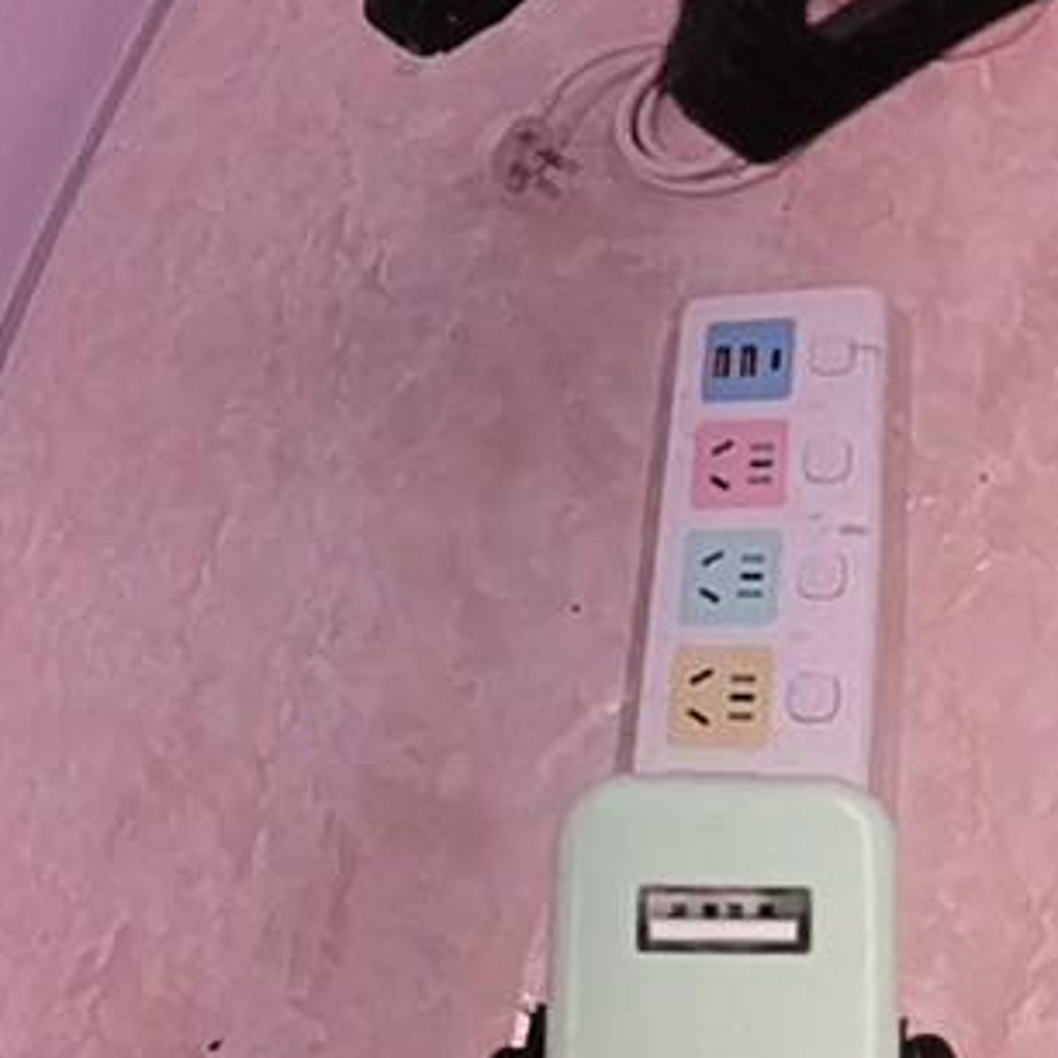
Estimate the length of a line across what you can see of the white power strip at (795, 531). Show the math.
Physical size ~ 8.0 cm
Edge pixels: (655, 523), (883, 537)
Apparent size = sqrt((883 - 655)**2 + (537 - 523)**2) = 228 px
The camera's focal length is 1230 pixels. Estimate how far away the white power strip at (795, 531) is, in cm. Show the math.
Depth = focal length * physical size / apparent size = 1230 * 8.0 / 228 = 43.2 cm
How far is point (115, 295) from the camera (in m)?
0.625
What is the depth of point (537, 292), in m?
0.529
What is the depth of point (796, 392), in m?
0.434
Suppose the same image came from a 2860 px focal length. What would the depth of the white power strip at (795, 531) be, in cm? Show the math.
Depth = focal length * physical size / apparent size = 2860 * 8.0 / 228 = 100.4 cm
